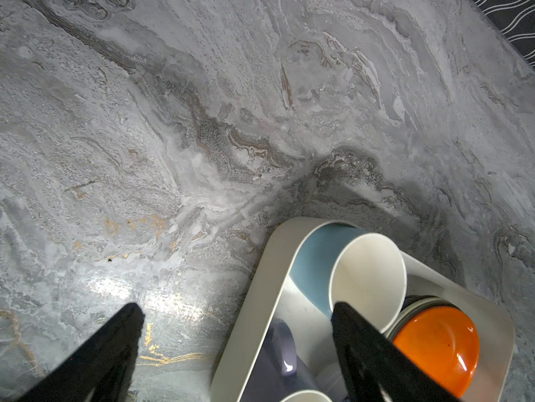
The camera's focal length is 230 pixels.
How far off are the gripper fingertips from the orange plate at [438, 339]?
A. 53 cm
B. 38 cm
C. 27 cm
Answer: B.
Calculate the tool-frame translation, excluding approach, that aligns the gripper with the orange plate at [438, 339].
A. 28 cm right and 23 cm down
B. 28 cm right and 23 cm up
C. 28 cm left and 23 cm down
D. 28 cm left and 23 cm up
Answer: A.
